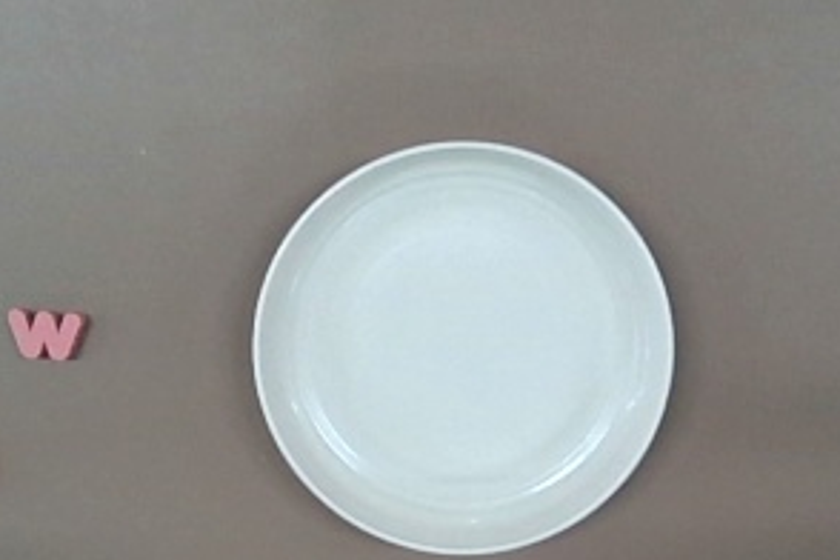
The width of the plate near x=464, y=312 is 198 mm.
